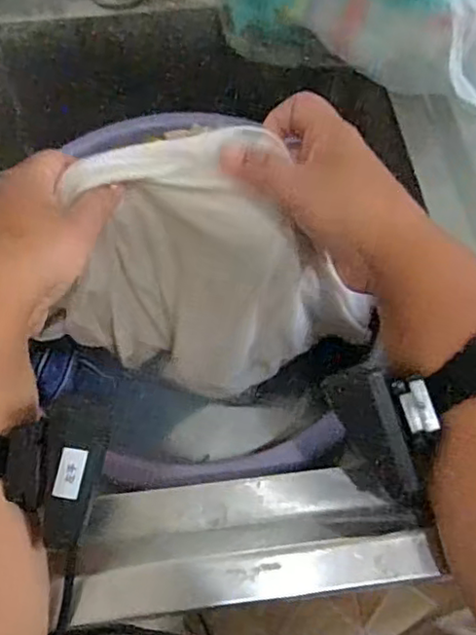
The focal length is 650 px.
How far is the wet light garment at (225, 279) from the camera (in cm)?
43.8
